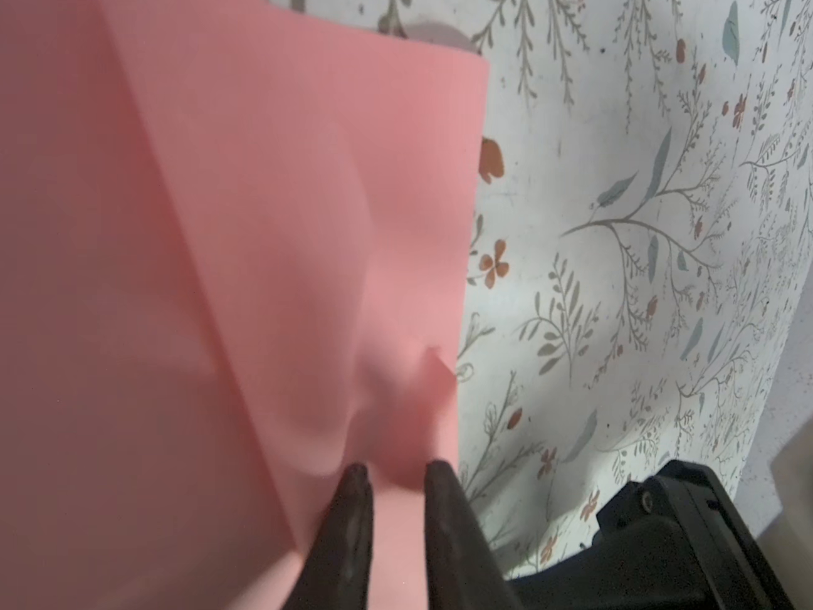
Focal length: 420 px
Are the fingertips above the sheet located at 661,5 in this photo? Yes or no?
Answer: No.
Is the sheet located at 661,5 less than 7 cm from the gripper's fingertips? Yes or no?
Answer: No.
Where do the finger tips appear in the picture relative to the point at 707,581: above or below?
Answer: Above.
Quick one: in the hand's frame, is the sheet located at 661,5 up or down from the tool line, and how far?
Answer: Up 9.2 cm.
